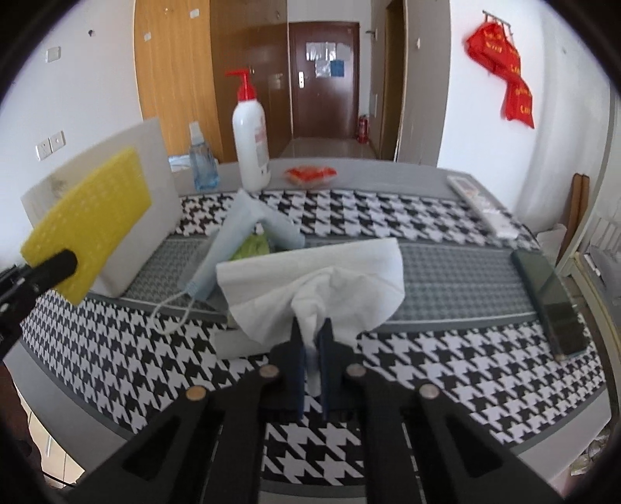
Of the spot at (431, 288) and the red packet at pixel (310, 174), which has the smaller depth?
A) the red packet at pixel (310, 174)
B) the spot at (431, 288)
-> B) the spot at (431, 288)
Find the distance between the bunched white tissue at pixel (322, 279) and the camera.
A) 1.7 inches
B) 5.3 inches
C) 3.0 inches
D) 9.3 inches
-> B) 5.3 inches
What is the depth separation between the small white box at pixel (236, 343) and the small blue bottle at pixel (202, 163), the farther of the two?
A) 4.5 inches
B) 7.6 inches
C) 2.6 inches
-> B) 7.6 inches
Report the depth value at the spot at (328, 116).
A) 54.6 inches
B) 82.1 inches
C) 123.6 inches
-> C) 123.6 inches
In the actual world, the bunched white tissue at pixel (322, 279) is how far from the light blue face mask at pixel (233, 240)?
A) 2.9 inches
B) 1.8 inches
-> A) 2.9 inches
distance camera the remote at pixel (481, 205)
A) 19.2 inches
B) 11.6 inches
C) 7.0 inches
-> B) 11.6 inches
